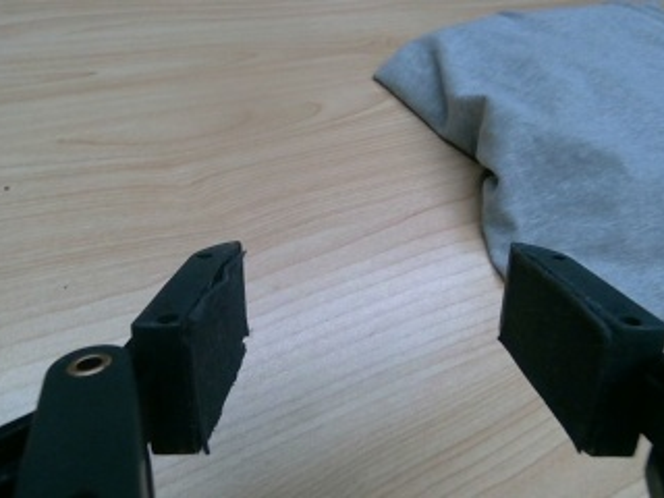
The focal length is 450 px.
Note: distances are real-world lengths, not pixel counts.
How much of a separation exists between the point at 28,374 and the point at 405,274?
14.8 centimetres

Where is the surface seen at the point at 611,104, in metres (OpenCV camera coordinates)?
(0.149, -0.077, 0.240)

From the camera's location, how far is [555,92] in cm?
23.7

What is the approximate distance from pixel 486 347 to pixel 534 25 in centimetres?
23.1

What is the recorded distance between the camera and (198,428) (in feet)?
0.238

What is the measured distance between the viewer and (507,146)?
0.698ft

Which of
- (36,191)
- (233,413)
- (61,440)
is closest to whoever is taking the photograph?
(61,440)

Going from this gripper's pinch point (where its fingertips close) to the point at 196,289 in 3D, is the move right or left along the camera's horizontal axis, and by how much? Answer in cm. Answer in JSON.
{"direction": "left", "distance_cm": 3.3}

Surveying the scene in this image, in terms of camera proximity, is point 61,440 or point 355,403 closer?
point 61,440

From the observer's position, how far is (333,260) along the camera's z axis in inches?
7.87

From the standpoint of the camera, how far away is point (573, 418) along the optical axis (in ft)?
0.243

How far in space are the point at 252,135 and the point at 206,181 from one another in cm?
4.3

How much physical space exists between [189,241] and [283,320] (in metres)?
0.055

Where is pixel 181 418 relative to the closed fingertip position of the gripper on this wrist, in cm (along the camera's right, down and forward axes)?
(-3.3, 1.9, -4.2)

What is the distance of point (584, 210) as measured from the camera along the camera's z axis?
21.0 centimetres

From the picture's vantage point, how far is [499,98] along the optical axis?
0.232 meters

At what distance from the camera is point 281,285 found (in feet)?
0.616

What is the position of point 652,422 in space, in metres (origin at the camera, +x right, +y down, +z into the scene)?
(0.047, 0.025, 0.066)

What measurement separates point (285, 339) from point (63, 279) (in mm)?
90

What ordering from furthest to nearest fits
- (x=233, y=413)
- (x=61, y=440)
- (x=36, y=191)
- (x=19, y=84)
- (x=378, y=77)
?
1. (x=378, y=77)
2. (x=19, y=84)
3. (x=36, y=191)
4. (x=233, y=413)
5. (x=61, y=440)

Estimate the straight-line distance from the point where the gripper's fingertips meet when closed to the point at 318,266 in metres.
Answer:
0.084

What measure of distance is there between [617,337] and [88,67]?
0.964 feet

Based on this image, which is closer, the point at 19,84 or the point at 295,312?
the point at 295,312

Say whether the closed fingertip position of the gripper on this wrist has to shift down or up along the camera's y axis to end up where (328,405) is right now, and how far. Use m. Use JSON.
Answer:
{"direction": "down", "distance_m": 0.048}

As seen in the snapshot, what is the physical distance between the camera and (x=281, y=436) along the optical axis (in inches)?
5.93

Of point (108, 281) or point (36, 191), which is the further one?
point (36, 191)

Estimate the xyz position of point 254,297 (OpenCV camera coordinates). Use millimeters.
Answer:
(-31, 20, 182)
